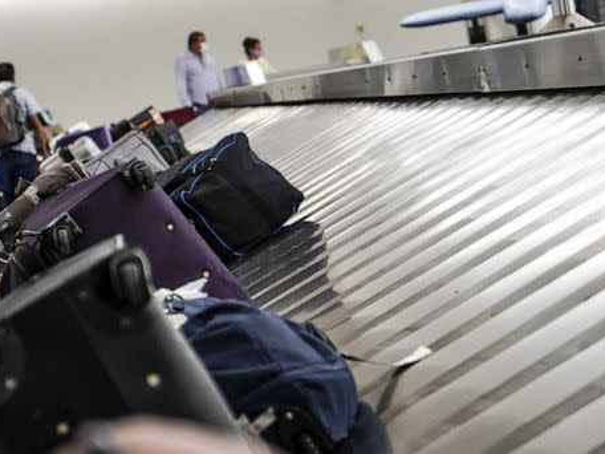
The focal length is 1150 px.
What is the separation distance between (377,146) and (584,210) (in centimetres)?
207

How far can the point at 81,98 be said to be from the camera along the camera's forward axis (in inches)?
756

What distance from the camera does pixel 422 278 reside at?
2.72 meters

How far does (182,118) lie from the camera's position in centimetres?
1680

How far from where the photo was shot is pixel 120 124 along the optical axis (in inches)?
283

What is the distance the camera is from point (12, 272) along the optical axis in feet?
9.14

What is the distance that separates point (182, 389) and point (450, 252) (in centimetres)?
159

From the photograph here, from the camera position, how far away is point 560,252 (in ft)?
8.01

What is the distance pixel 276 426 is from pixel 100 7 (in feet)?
60.3

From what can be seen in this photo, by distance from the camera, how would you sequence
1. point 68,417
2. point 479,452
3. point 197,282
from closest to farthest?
point 68,417 → point 479,452 → point 197,282

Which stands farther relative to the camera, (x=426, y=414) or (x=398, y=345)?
(x=398, y=345)

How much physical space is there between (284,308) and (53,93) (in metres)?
16.7

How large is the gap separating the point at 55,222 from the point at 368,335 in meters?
0.86

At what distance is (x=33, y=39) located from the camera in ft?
62.4

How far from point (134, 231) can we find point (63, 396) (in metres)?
1.80

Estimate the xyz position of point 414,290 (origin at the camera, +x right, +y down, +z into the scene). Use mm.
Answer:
(260, 146, 2658)

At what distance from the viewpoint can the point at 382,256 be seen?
3.06 m

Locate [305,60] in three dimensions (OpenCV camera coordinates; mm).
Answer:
(60, -2982, 20553)

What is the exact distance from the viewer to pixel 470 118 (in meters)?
4.29

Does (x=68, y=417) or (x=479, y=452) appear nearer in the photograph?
(x=68, y=417)

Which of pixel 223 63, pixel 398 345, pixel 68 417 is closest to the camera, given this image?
pixel 68 417

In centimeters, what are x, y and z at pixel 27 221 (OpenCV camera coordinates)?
(-77, -2, 323)

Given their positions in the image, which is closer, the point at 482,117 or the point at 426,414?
the point at 426,414
